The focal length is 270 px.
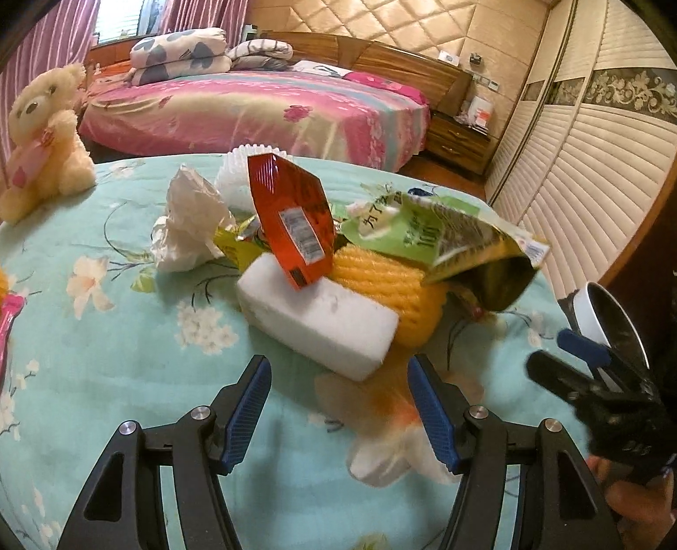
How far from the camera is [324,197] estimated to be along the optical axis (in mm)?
151

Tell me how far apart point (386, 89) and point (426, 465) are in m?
2.00

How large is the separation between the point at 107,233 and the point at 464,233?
0.926 ft

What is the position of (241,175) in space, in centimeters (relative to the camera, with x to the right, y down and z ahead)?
(-8.3, -8.6, 21.5)

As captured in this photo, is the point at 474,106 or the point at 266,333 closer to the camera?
the point at 266,333

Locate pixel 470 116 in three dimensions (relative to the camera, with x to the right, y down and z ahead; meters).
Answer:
(0.999, -1.227, 1.679)

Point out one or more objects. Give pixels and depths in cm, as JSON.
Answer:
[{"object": "white foam block", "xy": [320, 316], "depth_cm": 12.8}, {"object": "crumpled tissue", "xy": [191, 226], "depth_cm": 16.0}]

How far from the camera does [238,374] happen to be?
138 millimetres

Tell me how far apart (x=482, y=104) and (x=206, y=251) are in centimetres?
228.4

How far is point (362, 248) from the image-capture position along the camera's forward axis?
0.501ft

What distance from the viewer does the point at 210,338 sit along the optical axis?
0.487 feet

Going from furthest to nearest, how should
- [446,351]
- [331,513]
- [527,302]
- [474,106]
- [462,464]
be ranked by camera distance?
[474,106]
[527,302]
[446,351]
[331,513]
[462,464]

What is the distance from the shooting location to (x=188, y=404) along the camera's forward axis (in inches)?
4.61

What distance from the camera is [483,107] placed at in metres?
1.61

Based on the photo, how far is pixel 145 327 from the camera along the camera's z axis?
0.459ft

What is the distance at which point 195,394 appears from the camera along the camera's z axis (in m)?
0.12

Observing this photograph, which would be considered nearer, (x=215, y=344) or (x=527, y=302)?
(x=215, y=344)

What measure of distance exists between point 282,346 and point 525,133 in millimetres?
1793
